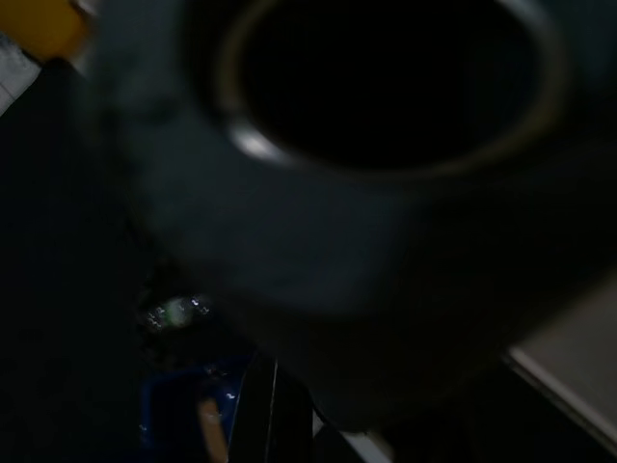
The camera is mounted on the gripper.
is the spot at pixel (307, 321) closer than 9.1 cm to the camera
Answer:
yes
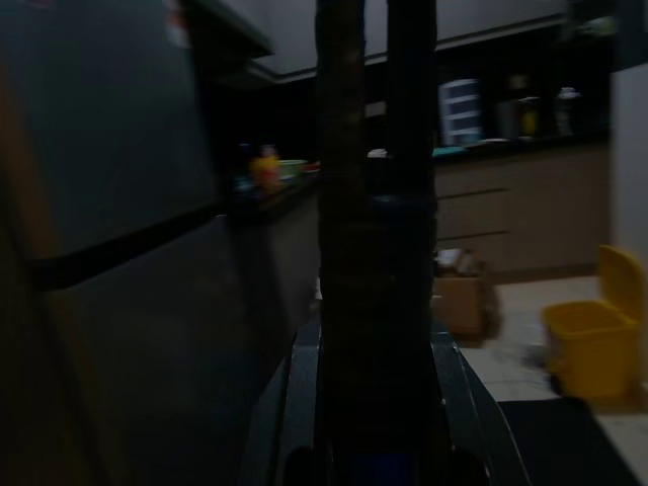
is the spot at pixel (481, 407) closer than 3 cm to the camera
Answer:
no
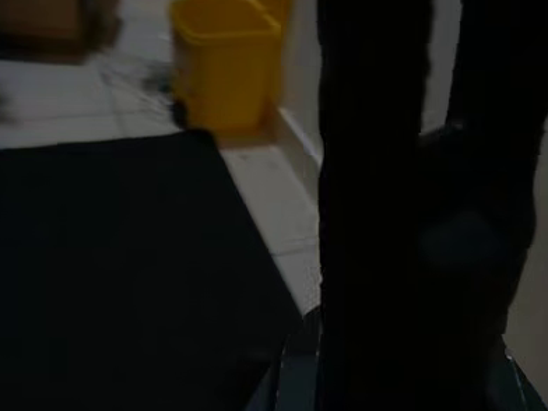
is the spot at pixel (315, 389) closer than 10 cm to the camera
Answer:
yes
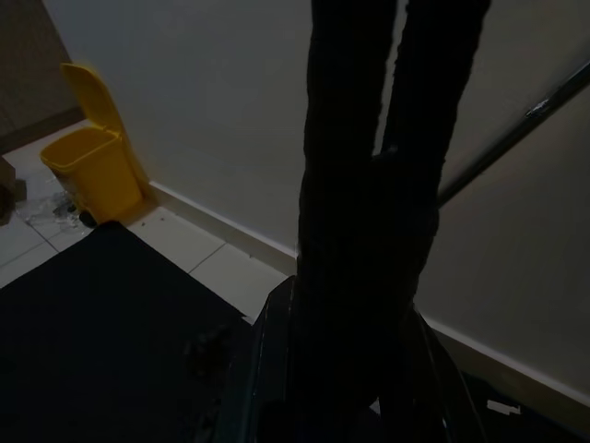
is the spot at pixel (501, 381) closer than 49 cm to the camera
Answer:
no
